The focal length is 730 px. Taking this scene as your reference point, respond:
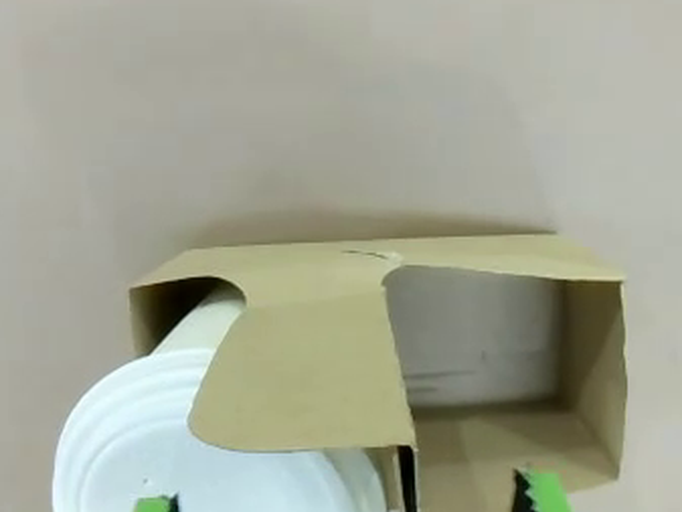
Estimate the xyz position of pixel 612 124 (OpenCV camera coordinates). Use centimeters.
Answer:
(13.0, -6.5, 33.5)

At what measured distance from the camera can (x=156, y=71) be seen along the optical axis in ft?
1.088

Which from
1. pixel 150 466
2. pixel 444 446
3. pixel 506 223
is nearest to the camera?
pixel 150 466

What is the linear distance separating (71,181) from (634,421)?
0.308m

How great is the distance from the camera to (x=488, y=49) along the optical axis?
33.1 centimetres

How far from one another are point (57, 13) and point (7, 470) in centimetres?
24.1

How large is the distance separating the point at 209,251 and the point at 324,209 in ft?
0.187

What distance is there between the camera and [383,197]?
340 mm

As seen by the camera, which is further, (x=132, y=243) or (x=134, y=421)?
(x=132, y=243)

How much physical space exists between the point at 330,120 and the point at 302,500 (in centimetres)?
20.5

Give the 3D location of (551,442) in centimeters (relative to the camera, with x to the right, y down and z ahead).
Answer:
(9.3, 8.0, 30.4)

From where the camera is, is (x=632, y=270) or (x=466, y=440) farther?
(x=632, y=270)

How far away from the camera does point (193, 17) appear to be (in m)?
0.328

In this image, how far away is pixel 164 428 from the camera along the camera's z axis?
0.561 feet

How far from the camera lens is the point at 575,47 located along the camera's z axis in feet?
1.085

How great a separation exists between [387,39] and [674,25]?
0.145 metres

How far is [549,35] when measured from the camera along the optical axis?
12.99 inches

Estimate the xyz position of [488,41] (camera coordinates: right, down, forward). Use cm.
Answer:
(6.9, -10.1, 33.1)

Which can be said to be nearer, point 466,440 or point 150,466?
point 150,466

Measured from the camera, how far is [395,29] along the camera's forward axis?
0.330m

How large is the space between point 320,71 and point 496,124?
0.085 metres

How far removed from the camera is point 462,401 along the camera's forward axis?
1.156 feet

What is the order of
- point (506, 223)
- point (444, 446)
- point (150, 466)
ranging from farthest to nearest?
point (506, 223) → point (444, 446) → point (150, 466)
